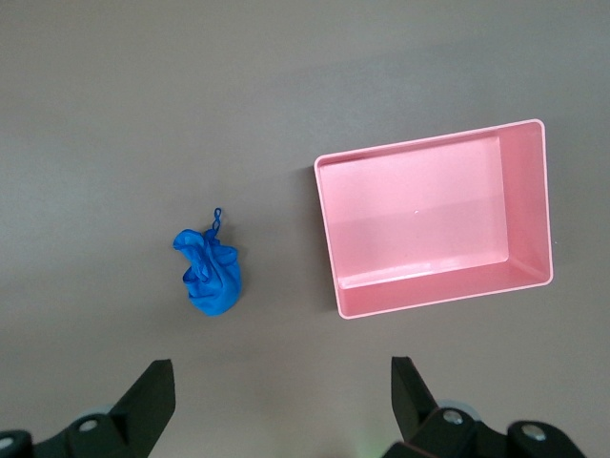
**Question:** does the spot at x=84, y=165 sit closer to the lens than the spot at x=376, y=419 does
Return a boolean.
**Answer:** True

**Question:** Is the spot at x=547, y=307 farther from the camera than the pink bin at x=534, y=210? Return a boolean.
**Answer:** True

